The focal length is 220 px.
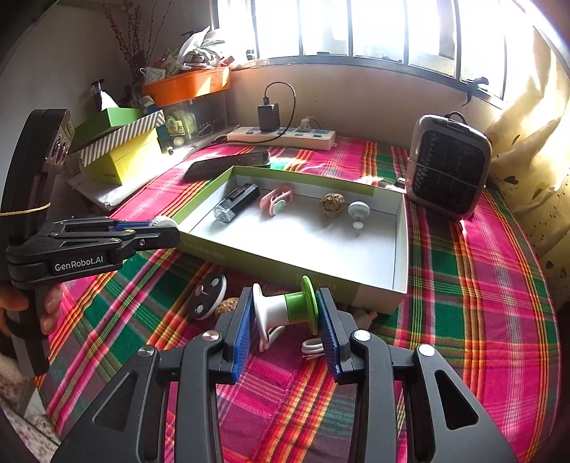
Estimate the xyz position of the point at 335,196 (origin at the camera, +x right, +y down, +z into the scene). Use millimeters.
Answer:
(59, -48, 242)

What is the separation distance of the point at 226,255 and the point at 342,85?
514mm

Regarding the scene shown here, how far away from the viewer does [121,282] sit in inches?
8.08

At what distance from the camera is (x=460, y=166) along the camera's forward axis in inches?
7.77

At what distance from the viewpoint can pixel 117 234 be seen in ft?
0.384

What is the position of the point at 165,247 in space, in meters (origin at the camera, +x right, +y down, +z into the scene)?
(-0.095, 0.007, 0.159)

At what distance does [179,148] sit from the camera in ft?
1.744

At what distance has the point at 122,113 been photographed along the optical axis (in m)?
0.319

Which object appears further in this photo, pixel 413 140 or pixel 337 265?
pixel 413 140

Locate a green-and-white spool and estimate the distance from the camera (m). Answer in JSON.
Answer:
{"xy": [289, 309], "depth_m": 0.108}

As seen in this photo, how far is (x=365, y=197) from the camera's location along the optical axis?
0.257 meters

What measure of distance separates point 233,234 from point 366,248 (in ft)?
0.489

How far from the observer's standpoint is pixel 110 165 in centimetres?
37.5

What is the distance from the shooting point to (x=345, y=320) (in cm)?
8.9

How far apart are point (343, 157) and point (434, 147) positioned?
206 millimetres

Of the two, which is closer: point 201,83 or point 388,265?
point 388,265

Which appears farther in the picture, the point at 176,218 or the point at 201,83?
the point at 201,83

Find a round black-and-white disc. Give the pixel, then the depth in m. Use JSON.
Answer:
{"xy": [208, 296], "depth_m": 0.167}

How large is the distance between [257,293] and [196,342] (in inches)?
1.82
